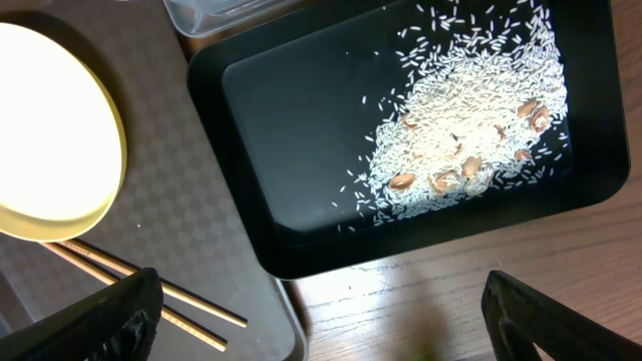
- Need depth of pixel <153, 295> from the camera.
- 9.3 cm
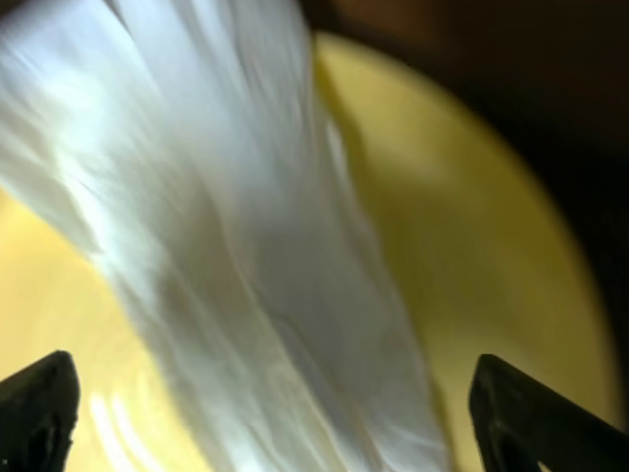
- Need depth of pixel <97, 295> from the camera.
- 12.3 cm
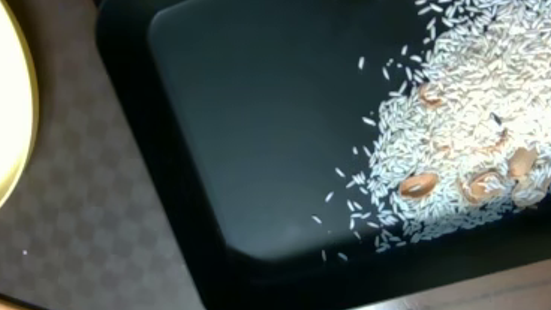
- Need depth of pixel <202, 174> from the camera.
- 28.2 cm
